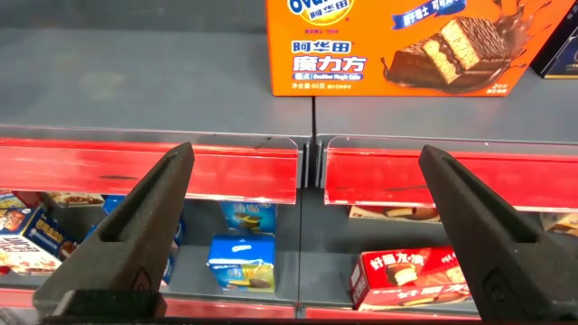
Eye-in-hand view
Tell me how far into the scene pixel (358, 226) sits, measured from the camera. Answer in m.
0.592

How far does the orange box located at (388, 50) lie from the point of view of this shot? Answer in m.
0.191

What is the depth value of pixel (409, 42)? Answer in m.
0.187

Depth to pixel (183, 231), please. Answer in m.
0.584

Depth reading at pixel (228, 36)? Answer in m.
0.277

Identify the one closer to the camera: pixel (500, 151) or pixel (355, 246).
pixel (500, 151)

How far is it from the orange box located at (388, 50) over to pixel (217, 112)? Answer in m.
0.124

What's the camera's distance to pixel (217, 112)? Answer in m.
0.212

